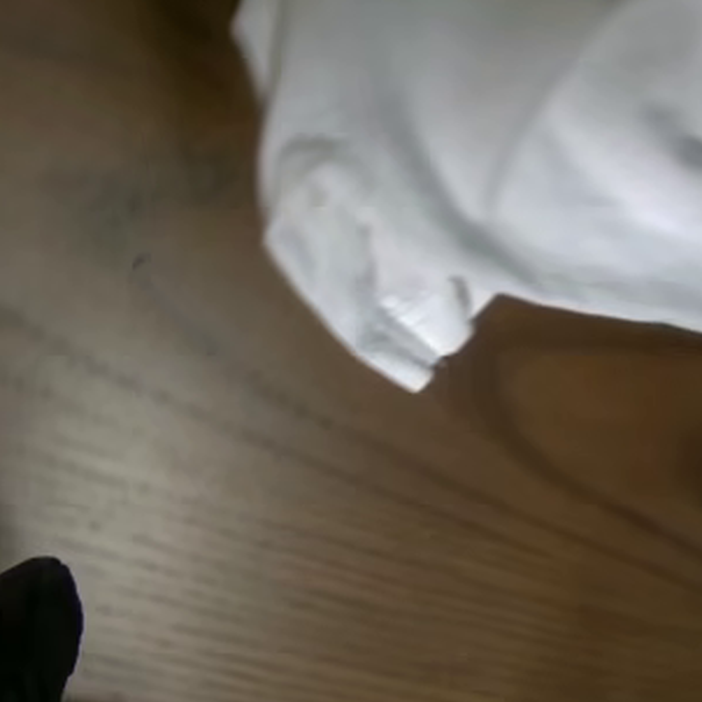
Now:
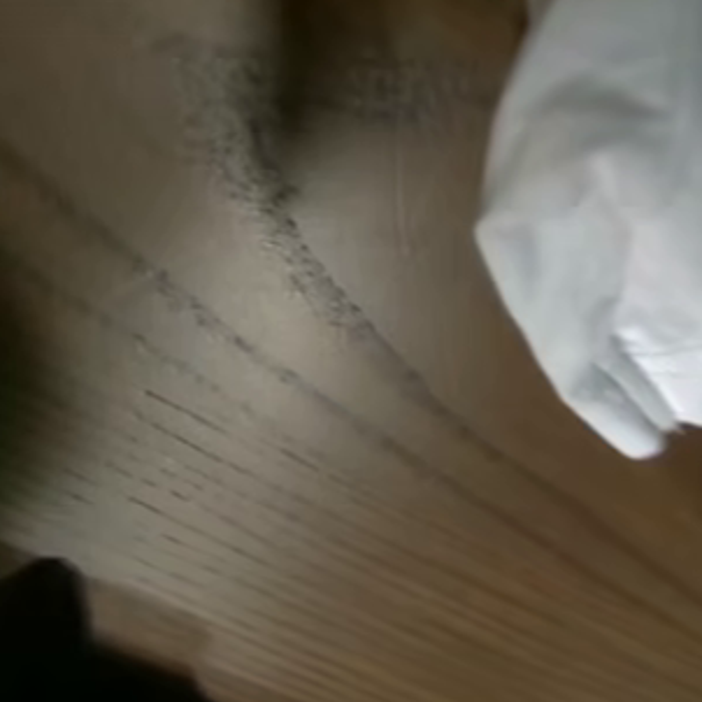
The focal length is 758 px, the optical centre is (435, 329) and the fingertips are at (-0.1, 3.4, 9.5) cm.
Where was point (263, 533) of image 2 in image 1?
[169, 542]
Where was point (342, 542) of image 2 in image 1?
[233, 534]
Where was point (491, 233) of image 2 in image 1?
[275, 238]
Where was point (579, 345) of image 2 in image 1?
[354, 311]
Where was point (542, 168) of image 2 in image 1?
[291, 187]
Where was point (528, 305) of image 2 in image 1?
[314, 287]
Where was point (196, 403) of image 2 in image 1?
[98, 439]
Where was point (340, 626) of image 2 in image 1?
[247, 620]
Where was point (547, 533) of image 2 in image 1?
[384, 480]
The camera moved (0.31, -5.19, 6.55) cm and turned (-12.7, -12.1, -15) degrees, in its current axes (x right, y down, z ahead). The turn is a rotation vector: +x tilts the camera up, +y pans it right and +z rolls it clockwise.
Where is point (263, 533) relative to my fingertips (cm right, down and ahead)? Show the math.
In image 1: (169, 542)
Lens distortion: small
Without the rotation = (169, 542) rotated by (12.7, 12.1, 15) degrees = (322, 314)
Shift in y = 314 - 533 = -219 px
Pixels from centre = 314 - 329 = -15 px
Depth = (focal length * move down - pixels from centre * move ahead) / shift = (758 * (-5.19) - (-15) * 6.55) / (-219) = (-3934.02 - (-98.25)) / (-219) = -3835.77 / (-219) = 17.5 cm
Right of the camera = (x - centre x) * depth / focal length = (263 - 435) * 17.5 / 758 = -4.0 cm
Down from the camera = (y - centre y) * depth / focal length = (533 - 329) * 17.5 / 758 = 4.7 cm
Offset = (right, down, depth) - fingertips = (-4.0, 4.7, 17.5) - (-0.1, 3.4, 9.5) = (-3.9, 1.3, 8.0) cm
Between the fingers? no
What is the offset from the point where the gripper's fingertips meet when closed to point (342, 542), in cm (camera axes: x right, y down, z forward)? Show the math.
In image 1: (233, 534)
Lens distortion: small
Without the rotation = (233, 534) rotated by (12.7, 12.1, 15) degrees = (378, 324)
Shift in y = 324 - 542 = -218 px
Pixels from centre = 324 - 329 = -5 px
Depth = (focal length * move down - pixels from centre * move ahead) / shift = (758 * (-5.19) - (-5) * 6.55) / (-218) = (-3934.02 - (-32.75)) / (-218) = -3901.27 / (-218) = 17.9 cm
Right of the camera = (x - centre x) * depth / focal length = (342 - 435) * 17.9 / 758 = -2.2 cm
Down from the camera = (y - centre y) * depth / focal length = (542 - 329) * 17.9 / 758 = 5.0 cm
Offset = (right, down, depth) - fingertips = (-2.2, 5.0, 17.9) - (-0.1, 3.4, 9.5) = (-2.1, 1.6, 8.4) cm
Between the fingers? no
